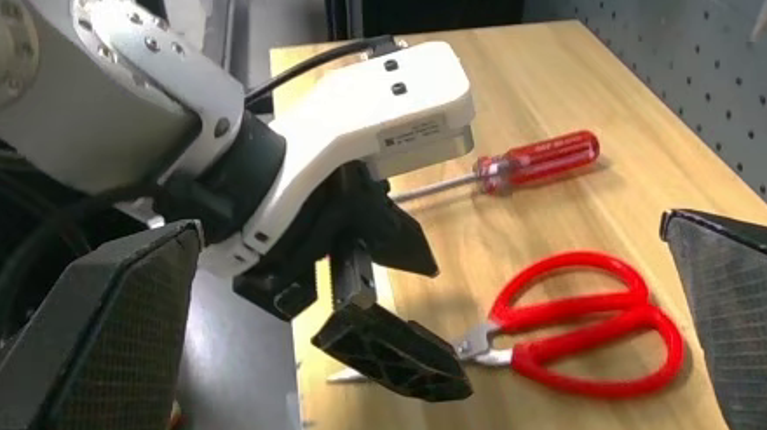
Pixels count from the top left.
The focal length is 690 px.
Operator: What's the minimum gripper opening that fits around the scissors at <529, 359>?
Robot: 0.088 metres
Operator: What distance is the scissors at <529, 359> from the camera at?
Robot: 0.309 metres
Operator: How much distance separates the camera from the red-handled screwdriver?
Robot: 0.430 metres
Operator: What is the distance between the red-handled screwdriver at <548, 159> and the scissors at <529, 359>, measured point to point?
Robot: 0.159 metres
